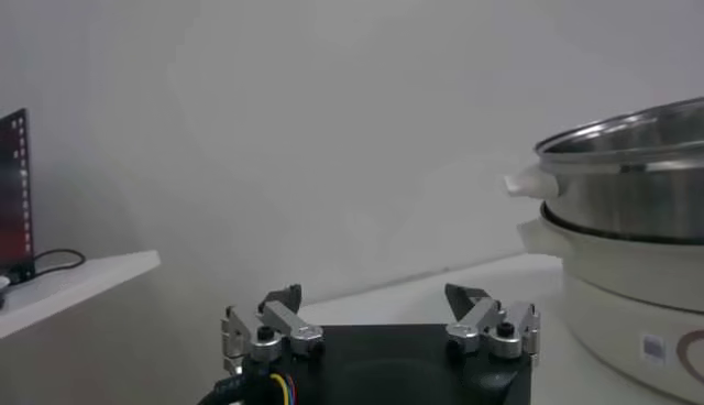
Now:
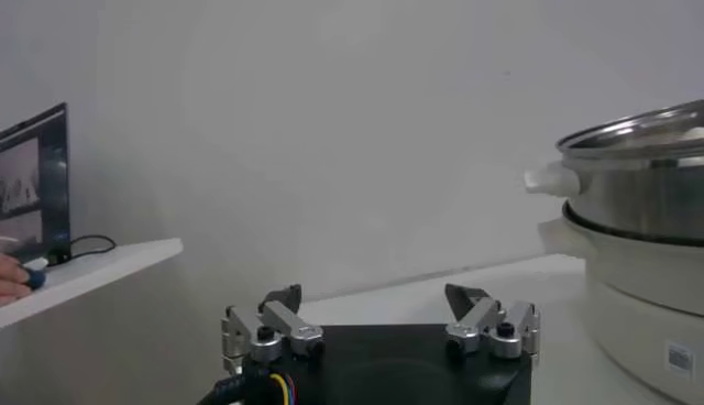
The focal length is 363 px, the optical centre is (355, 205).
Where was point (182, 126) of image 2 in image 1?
[154, 131]
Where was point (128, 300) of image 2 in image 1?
[99, 315]
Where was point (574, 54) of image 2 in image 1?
[544, 60]
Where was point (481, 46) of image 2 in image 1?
[456, 52]
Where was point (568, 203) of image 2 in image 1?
[545, 204]
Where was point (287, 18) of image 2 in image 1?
[263, 22]
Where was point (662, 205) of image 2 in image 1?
[636, 206]
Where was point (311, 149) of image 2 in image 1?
[290, 154]
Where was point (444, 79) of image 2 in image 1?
[421, 84]
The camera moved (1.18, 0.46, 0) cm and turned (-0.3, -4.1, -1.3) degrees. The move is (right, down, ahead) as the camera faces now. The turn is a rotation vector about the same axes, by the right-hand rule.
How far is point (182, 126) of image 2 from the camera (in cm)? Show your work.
Same point in image 1: (154, 131)
Lens distortion: small
Corrected for the turn = (154, 131) rotated by (0.3, 4.1, 1.3) degrees = (188, 128)
Parallax in x = 188 - 182 = 6 px, too small to triangulate
Estimated depth ≈ 67.8 cm
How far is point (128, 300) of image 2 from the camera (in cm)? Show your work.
Same point in image 1: (99, 315)
Lens distortion: small
Corrected for the turn = (99, 315) rotated by (0.3, 4.1, 1.3) degrees = (134, 303)
Parallax in x = 134 - 128 = 6 px, too small to triangulate
Estimated depth ≈ 77.6 cm
